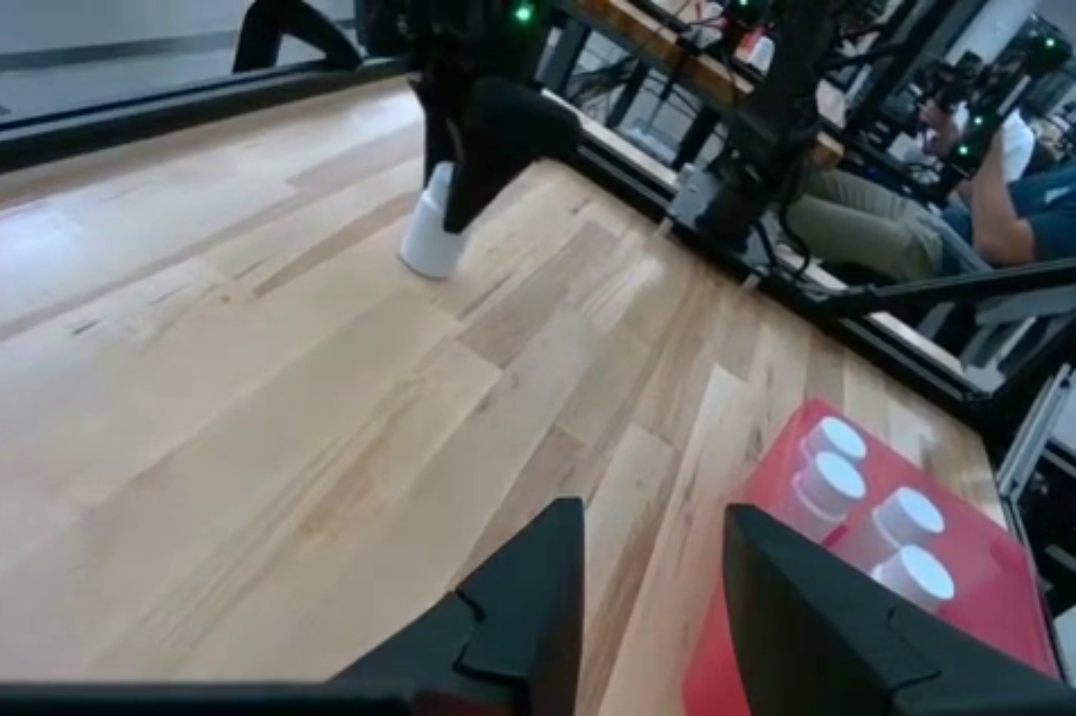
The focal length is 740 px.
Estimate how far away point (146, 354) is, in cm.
34.9
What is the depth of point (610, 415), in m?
0.50
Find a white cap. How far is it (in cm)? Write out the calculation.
Pixel: (904, 513)
Endpoints: (889, 497), (930, 539)
Size in the image = sqrt((930 - 889)**2 + (539 - 497)**2) = 59 px
Actual size ~ 3.4 cm
Distance = focal length * actual size / size in the image = 740 * 3.4 / 59 = 42.6 cm
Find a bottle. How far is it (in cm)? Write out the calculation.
Pixel: (825, 495)
Endpoints: (795, 474), (844, 515)
Size in the image = sqrt((844 - 795)**2 + (515 - 474)**2) = 64 px
Actual size ~ 3.7 cm
Distance = focal length * actual size / size in the image = 740 * 3.7 / 64 = 42.8 cm
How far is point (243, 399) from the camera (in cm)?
35.9
